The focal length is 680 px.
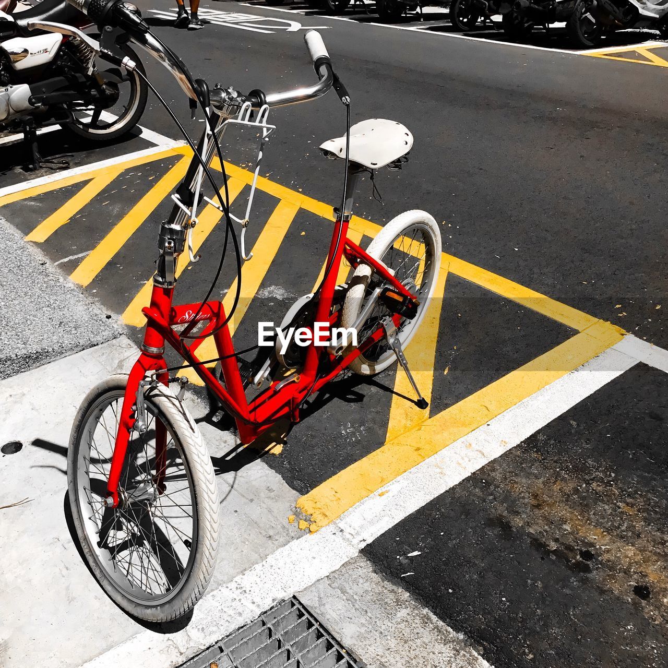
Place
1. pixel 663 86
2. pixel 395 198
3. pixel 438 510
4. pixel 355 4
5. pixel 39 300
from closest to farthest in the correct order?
pixel 438 510 → pixel 39 300 → pixel 395 198 → pixel 663 86 → pixel 355 4

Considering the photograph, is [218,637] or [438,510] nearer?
[218,637]

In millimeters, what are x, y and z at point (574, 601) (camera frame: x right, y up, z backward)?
(997, -1107, -2807)

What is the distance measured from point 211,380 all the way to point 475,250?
3.13 m

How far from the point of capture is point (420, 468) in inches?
136

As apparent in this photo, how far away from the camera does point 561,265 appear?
5.15 meters

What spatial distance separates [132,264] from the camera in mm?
5340

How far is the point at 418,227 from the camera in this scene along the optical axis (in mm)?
3902

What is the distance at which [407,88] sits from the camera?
30.5 feet

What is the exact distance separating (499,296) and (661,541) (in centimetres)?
218

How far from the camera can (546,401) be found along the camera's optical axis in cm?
386

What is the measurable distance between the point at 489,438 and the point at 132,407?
1.93 metres

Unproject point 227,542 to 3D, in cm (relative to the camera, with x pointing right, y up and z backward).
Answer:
(-48, -94, -307)

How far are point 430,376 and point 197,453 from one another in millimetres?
2001

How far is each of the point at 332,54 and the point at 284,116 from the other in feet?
11.9

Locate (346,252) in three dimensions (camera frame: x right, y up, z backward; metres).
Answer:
(0.07, 0.42, -3.49)

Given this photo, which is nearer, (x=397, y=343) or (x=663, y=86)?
(x=397, y=343)

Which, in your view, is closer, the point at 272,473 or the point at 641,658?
the point at 641,658

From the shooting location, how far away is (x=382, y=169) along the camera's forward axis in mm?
6961

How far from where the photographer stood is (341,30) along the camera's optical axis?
1365 cm

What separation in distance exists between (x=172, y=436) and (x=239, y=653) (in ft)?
2.95

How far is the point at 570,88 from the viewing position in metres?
9.04

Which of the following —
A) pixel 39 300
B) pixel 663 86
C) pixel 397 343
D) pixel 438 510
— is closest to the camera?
pixel 438 510
